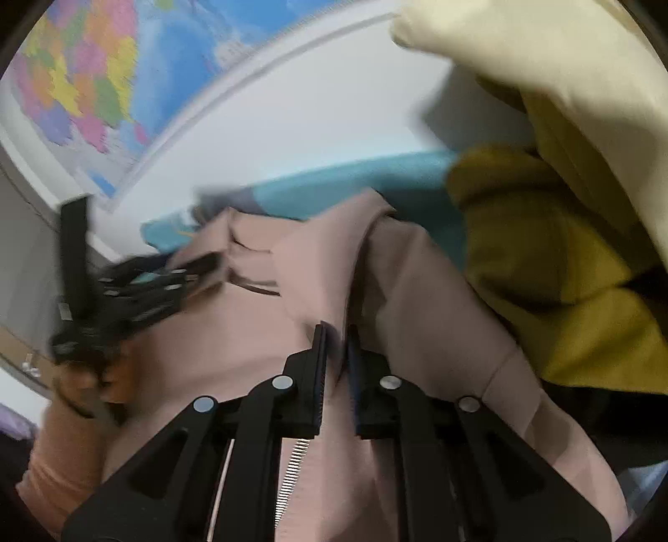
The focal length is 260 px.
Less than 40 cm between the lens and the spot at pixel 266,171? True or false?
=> True
